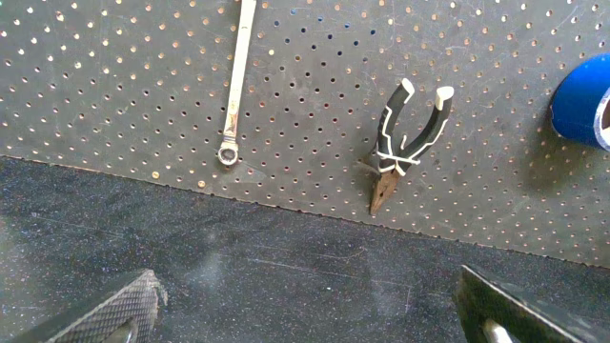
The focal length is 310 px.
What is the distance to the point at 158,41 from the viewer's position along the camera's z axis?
0.295 m

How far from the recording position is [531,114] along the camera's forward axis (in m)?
0.322

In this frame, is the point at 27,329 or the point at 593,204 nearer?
the point at 27,329

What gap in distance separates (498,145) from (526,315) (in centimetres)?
32.7

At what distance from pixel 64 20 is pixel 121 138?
11.9cm

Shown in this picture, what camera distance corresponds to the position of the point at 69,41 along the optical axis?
0.294 m

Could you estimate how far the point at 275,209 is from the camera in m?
0.372

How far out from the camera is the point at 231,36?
29.3 centimetres

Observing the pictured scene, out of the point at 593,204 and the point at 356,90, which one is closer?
the point at 356,90

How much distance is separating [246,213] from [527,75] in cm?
32.5

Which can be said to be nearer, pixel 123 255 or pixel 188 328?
pixel 188 328

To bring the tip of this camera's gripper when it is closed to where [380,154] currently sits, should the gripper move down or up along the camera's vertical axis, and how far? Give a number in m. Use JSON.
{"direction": "up", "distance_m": 0.053}

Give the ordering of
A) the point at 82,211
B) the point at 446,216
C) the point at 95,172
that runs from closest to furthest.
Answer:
the point at 82,211, the point at 95,172, the point at 446,216

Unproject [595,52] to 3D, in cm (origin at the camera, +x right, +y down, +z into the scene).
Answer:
(28.5, -11.5, 29.5)

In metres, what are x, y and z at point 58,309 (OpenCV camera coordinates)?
(-0.172, 0.098, 0.219)

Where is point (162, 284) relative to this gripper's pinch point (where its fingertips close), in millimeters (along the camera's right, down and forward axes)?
(-113, 57, 158)

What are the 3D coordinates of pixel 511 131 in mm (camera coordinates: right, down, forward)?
(230, -45, 330)

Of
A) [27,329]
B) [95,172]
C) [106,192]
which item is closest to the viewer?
[27,329]

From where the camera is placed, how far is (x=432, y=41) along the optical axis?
0.294m

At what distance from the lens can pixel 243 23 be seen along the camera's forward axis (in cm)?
28.3

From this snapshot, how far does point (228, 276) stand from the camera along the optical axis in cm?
27.5

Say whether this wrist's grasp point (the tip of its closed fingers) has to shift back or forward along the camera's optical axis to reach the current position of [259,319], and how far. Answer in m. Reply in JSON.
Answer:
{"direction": "forward", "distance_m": 0.150}

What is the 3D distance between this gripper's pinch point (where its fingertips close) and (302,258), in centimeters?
22.2

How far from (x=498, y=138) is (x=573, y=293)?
20.4 centimetres

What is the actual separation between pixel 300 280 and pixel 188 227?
12.5cm

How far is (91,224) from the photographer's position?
29.0cm

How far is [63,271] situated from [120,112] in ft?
0.534
